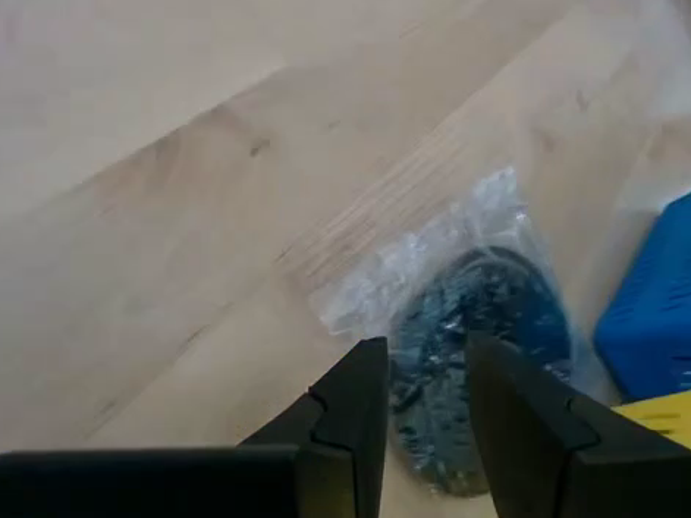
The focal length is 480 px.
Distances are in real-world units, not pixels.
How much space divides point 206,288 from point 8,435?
51 mm

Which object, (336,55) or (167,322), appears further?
(336,55)

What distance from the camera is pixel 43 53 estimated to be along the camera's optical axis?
123 mm

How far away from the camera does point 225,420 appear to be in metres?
0.12

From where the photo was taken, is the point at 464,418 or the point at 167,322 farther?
the point at 464,418

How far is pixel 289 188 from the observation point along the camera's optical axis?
148mm

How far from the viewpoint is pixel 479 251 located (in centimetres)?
18.0

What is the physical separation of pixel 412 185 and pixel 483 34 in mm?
97

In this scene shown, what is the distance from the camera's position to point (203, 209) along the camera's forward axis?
0.437ft

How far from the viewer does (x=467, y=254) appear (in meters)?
0.18

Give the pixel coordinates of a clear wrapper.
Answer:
(476, 298)

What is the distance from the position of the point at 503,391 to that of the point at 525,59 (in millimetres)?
205

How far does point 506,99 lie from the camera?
21.5 cm

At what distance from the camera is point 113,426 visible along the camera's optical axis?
0.11 metres

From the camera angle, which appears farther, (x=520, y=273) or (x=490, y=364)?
(x=520, y=273)

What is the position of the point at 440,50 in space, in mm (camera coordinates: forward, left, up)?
(199, -41, 88)

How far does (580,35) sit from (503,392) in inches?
10.36

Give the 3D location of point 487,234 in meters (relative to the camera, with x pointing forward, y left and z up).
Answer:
(0.186, -0.057, 0.010)
